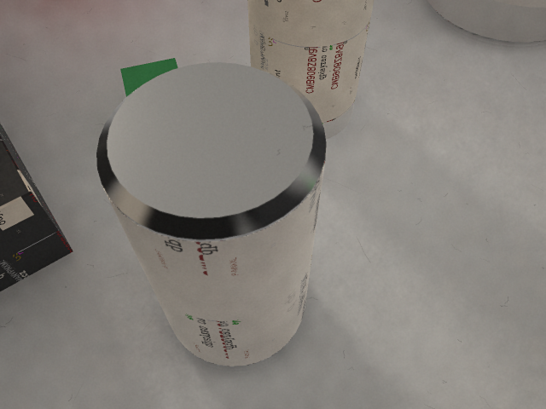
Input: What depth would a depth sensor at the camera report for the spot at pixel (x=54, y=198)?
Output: 10.9 in
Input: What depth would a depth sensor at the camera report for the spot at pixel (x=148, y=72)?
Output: 11.3 in
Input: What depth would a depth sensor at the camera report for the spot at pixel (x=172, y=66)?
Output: 11.4 in
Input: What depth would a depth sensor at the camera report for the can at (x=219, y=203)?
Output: 5.0 in
